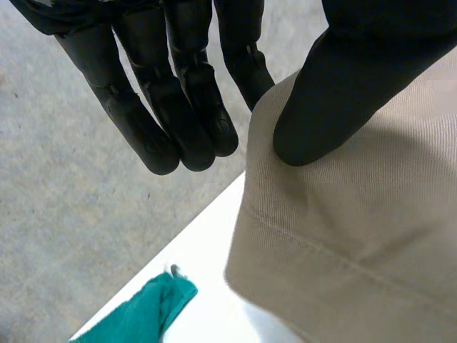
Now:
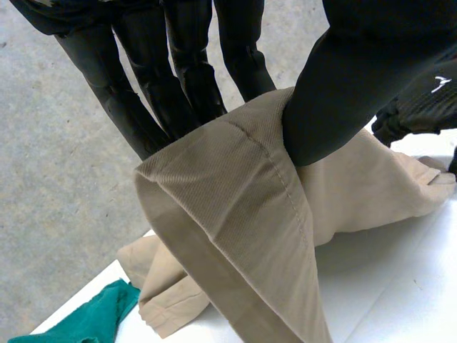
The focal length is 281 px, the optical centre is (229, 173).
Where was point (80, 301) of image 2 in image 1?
[121, 299]
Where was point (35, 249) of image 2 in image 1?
[71, 237]
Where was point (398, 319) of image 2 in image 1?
out of view
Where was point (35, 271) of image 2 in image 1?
[73, 262]
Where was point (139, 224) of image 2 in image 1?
[188, 206]
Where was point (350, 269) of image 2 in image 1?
out of view
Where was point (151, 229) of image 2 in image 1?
[203, 212]
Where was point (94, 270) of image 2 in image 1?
[139, 262]
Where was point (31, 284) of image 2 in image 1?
[71, 277]
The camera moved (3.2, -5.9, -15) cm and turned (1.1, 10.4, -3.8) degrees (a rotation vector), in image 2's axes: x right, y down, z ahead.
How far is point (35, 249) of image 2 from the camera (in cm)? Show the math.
In image 1: (71, 237)
Lens distortion: small
With the camera's turn undone = (71, 237) rotated by (-1.1, -10.4, 3.8) degrees = (-11, 238)
Shift in x = -11 - 35 = -46 px
Pixels from centre = -11 - 229 = -240 px
Depth = (focal length * move right - pixels from centre * move ahead) / shift = (281 * 3.2 - (-240) * (-15)) / (-46) = (899.2 - 3600) / (-46) = -2700.8 / (-46) = 58.7 cm
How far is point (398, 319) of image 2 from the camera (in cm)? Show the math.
In image 1: out of view, so can't triangulate
Depth ~ 27.6 cm
